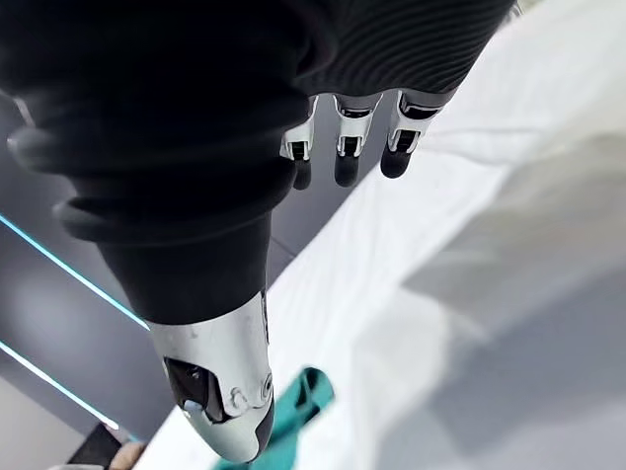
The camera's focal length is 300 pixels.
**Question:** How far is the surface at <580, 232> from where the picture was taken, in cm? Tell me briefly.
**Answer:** The surface at <580, 232> sits 14.4 cm from the camera.

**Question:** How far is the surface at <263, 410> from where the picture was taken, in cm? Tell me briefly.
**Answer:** The surface at <263, 410> sits 7.8 cm from the camera.

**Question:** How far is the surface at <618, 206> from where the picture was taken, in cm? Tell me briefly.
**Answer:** The surface at <618, 206> sits 13.7 cm from the camera.

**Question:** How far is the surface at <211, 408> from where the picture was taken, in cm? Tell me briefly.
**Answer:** The surface at <211, 408> sits 6.9 cm from the camera.

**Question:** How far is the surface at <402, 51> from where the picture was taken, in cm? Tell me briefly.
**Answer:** The surface at <402, 51> sits 7.5 cm from the camera.

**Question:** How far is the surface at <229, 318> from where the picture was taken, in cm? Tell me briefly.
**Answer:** The surface at <229, 318> sits 6.5 cm from the camera.

